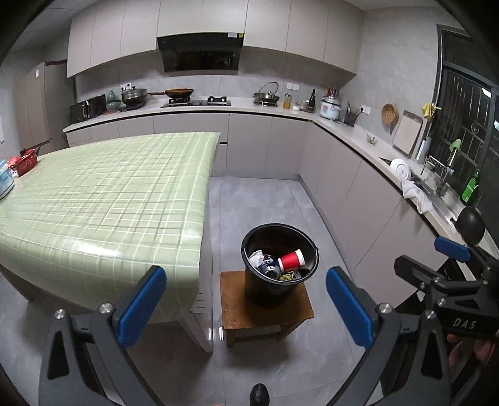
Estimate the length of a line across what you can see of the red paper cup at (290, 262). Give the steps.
Physical size ~ 8.2 cm
Opposite edges: (280, 267), (303, 256)
Apparent size = sqrt((303 - 280)**2 + (267 - 256)**2) = 25 px
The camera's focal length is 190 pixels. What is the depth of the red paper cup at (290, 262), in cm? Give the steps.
Distance from the camera = focal length * physical size / apparent size = 190 * 8.2 / 25 = 62.3 cm
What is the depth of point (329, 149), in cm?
146.8
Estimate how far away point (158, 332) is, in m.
0.819
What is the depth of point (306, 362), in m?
0.762
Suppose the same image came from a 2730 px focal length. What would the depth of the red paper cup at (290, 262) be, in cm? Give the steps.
Distance from the camera = focal length * physical size / apparent size = 2730 * 8.2 / 25 = 895.4 cm
